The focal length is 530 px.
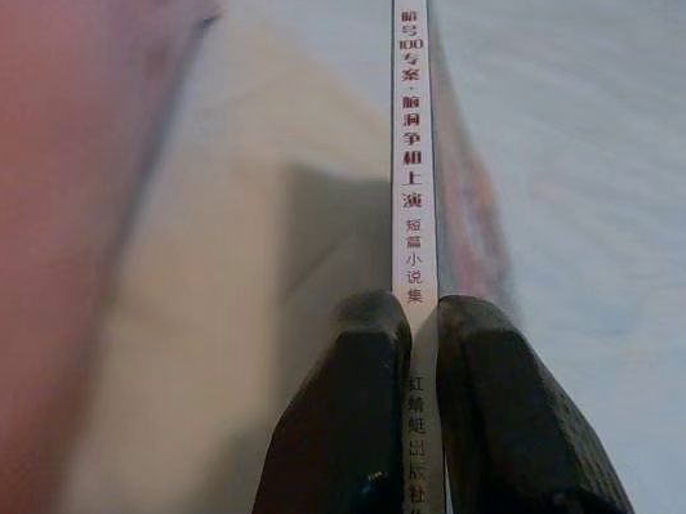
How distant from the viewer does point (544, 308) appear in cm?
26.1

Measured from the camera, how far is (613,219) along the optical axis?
0.327 meters

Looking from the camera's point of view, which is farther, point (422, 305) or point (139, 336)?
point (139, 336)

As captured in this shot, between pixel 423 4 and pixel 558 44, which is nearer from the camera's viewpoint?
pixel 423 4

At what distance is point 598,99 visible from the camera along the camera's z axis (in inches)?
16.54

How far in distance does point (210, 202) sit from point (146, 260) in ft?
0.128

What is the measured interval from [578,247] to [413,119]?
21.7cm

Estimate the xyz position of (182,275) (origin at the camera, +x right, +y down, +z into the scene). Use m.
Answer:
(-0.061, 0.007, 0.202)

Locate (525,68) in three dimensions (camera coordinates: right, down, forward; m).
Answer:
(0.143, -0.148, 0.406)

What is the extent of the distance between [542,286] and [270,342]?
149 mm

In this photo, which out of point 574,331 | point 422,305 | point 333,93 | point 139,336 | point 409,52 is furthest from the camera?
point 333,93

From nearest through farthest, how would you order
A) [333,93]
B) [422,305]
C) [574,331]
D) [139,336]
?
[422,305]
[139,336]
[574,331]
[333,93]

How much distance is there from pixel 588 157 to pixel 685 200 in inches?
3.44

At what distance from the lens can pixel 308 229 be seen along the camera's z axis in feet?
0.777

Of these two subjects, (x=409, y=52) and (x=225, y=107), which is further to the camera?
(x=225, y=107)

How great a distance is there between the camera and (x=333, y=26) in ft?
1.113

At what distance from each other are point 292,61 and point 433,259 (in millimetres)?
235

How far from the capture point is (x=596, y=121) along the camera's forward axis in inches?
15.61

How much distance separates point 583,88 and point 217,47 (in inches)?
11.79

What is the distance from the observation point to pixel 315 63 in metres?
0.310

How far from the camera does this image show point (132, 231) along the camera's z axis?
0.672 ft

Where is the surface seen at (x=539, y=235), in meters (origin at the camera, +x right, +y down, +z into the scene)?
(0.112, -0.012, 0.293)

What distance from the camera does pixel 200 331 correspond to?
19.3 cm
